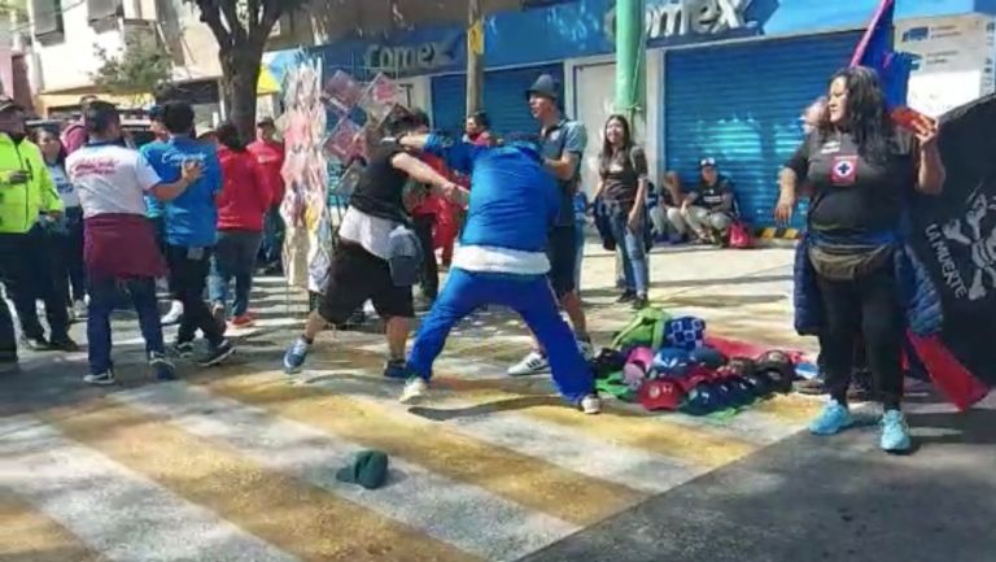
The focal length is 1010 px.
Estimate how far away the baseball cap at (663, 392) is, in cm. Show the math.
Endpoints: (637, 393), (684, 393)
Physical size: about 25.6 cm
Apparent size = 684 - 637 = 47 px
Distance from the camera = focal length * physical size / apparent size = 1010 * 25.6 / 47 = 550.1 cm
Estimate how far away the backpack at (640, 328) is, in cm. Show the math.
Endpoints: (612, 339), (663, 339)
Physical size: about 31.5 cm
Apparent size = 663 - 612 = 51 px
Distance from the camera = focal length * physical size / apparent size = 1010 * 31.5 / 51 = 623.8 cm
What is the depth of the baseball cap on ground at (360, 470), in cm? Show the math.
Endpoints: (336, 473), (388, 473)
Physical size: about 23.5 cm
Apparent size = 388 - 336 = 52 px
Distance from the camera = focal length * physical size / apparent size = 1010 * 23.5 / 52 = 456.4 cm
